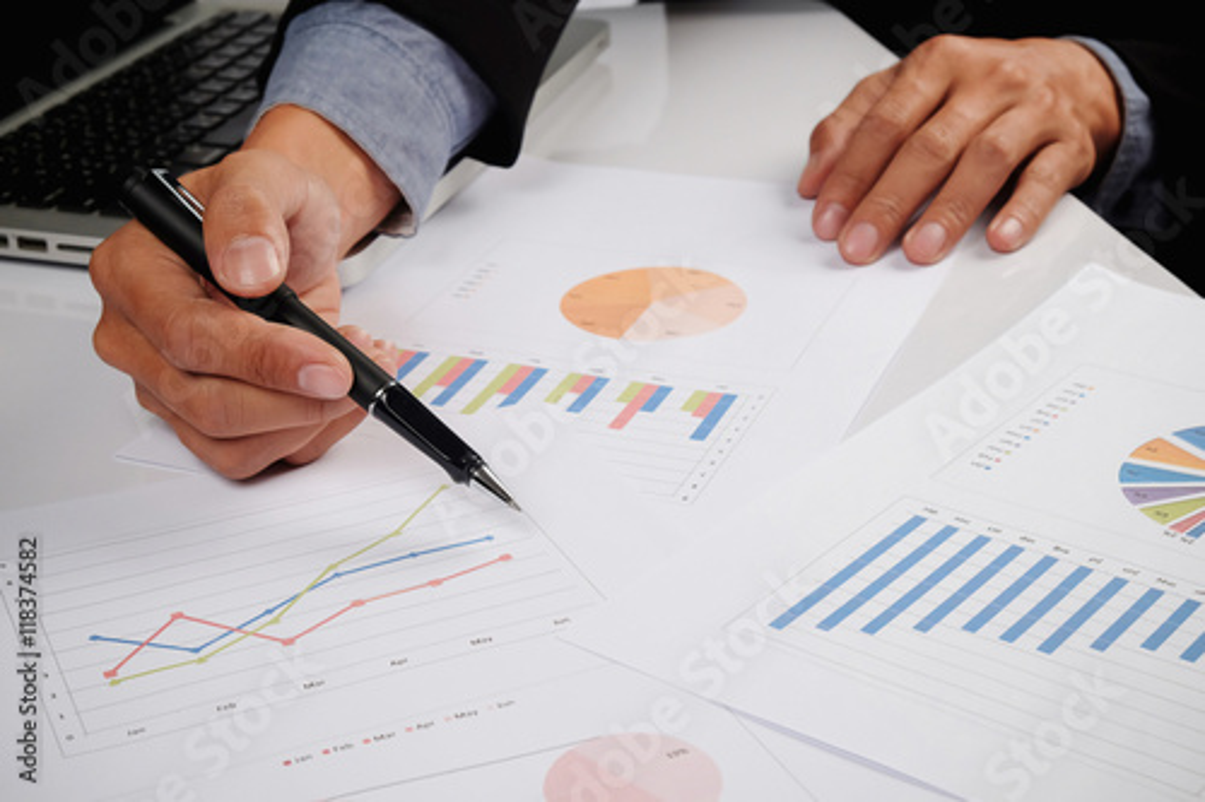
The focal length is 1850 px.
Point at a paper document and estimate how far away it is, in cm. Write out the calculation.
Pixel: (644, 323)
Opposite edges: (360, 285), (890, 357)
Apparent size = sqrt((890 - 360)^2 + (357 - 285)^2) = 535 px
Actual size: about 19.2 cm
Depth = focal length * actual size / apparent size = 1850 * 19.2 / 535 = 66.4 cm
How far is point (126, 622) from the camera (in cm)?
53.7
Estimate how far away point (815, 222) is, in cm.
71.5
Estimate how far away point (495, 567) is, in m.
0.546
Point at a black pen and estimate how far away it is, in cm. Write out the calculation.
Pixel: (297, 314)
Opposite edges: (128, 179), (514, 506)
Apparent size = sqrt((514 - 128)^2 + (506 - 179)^2) = 506 px
Actual size: about 16.2 cm
Depth = focal length * actual size / apparent size = 1850 * 16.2 / 506 = 59.2 cm
